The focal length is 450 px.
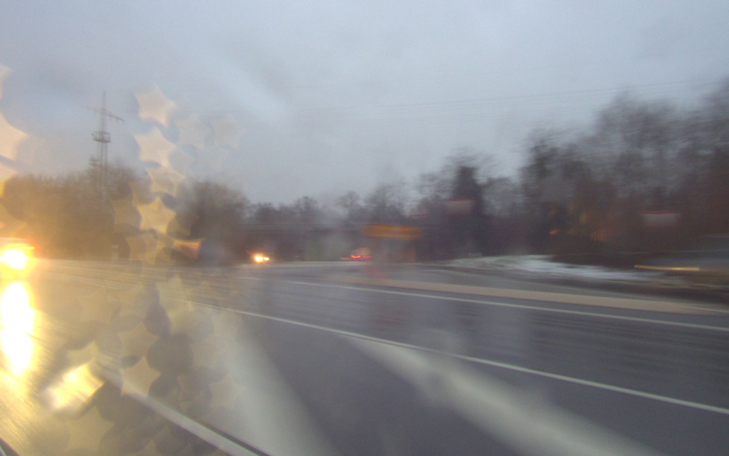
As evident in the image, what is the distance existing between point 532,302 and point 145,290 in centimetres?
1079

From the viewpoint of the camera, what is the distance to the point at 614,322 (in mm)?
8754

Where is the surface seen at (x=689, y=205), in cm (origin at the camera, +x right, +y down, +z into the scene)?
(1198, -79, 1670)

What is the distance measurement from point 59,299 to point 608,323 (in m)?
13.2

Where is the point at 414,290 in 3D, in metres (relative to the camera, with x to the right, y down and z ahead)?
(1.35, 1.66, 12.27)

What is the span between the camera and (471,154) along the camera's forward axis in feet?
51.6

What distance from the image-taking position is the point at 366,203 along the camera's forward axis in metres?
73.6

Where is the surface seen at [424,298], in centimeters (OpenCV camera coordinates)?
(147, 166, 1106)

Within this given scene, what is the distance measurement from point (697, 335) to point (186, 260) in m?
35.4

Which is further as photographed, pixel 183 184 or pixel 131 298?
pixel 183 184

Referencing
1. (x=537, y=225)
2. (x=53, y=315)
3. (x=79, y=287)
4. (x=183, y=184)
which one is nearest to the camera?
(x=53, y=315)

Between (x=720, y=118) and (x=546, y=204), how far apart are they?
2093 cm

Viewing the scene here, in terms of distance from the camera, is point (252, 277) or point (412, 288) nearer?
point (412, 288)

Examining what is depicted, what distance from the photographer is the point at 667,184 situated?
55.8 feet

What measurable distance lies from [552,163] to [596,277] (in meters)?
17.0

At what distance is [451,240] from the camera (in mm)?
15959

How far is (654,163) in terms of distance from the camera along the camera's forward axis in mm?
17117

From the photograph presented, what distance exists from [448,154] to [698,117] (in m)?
11.8

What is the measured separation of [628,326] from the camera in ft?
25.1

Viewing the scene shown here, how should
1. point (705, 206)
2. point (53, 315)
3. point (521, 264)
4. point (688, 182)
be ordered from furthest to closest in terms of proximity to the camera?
point (521, 264), point (705, 206), point (688, 182), point (53, 315)

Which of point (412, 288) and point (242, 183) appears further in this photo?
point (242, 183)

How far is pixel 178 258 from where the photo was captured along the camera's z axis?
37506mm

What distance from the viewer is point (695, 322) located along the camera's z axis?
810 centimetres
